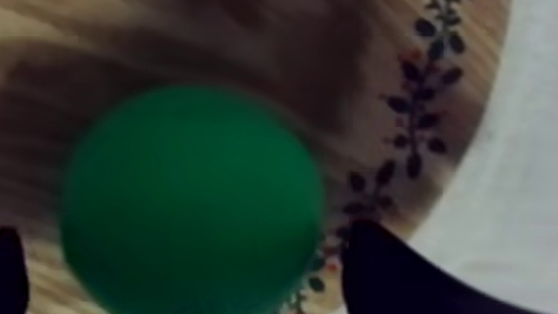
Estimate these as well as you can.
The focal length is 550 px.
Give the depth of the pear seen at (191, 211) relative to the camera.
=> 11.0 centimetres
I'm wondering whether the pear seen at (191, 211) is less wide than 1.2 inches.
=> No
